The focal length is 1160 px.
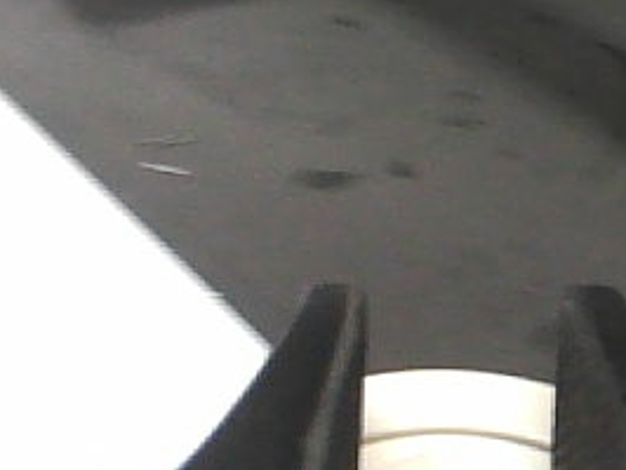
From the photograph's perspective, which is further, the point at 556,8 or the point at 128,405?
the point at 556,8

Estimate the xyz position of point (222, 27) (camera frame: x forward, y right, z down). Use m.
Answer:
(0.651, -0.050, -0.116)

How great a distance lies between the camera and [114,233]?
1.526ft

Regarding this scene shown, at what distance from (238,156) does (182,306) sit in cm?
12.5

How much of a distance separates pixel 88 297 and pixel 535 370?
164 millimetres

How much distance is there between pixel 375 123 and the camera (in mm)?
569

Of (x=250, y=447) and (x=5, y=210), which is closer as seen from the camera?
(x=250, y=447)

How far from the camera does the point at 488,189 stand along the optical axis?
522 millimetres

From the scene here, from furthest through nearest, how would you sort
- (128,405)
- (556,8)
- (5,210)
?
(556,8) → (5,210) → (128,405)

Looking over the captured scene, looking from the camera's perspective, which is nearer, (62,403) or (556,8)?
(62,403)

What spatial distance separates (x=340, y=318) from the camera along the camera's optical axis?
0.361 ft

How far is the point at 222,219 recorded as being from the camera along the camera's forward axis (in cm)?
50.3

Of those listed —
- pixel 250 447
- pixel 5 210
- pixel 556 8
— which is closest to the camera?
pixel 250 447

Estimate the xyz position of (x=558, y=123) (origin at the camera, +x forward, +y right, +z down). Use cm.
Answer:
(57.2, 12.3, -5.5)

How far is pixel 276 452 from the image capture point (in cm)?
8.7

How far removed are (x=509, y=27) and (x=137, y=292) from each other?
315 mm

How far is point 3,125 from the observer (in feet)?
1.738

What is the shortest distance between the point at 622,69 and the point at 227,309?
28.4 centimetres

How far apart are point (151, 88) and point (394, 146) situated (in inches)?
5.10

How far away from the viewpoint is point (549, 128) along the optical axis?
0.567m

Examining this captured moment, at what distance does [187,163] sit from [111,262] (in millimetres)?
95

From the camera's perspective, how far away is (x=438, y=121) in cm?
57.2

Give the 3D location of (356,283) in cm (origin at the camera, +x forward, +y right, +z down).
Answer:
(46.9, 1.8, 1.9)
